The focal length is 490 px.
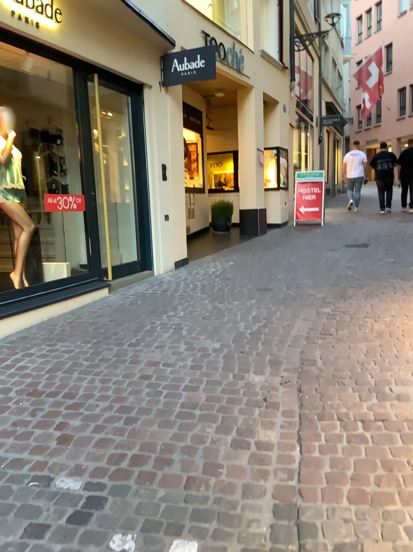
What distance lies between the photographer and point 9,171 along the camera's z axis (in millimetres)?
4686

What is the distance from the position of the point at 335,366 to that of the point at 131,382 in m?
1.28

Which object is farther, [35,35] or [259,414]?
[35,35]

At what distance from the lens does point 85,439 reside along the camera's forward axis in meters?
2.35

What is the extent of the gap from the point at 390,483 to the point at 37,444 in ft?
5.17

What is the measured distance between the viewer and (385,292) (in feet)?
15.2

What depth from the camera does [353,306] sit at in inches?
170

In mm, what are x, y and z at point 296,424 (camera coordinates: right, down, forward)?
(452, 742, 2466)

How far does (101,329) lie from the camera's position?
397 centimetres

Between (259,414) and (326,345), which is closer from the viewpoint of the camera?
(259,414)

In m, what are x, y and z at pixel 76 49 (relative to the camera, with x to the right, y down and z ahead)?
(-1.24, -2.15, 4.62)

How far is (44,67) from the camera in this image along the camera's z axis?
454 centimetres

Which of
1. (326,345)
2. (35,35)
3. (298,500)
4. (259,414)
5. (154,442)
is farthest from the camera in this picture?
(35,35)

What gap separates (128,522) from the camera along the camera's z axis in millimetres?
1797

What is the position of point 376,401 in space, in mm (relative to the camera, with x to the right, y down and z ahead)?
(899, 659, 2591)

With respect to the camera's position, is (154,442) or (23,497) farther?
(154,442)

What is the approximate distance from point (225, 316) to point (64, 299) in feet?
5.02

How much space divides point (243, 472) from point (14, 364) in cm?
189

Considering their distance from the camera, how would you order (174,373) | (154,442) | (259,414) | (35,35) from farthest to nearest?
(35,35)
(174,373)
(259,414)
(154,442)

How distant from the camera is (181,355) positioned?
3404 mm

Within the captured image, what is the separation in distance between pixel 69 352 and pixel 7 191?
6.60 ft

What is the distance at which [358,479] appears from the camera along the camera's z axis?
1997 millimetres

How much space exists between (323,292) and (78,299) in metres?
2.41
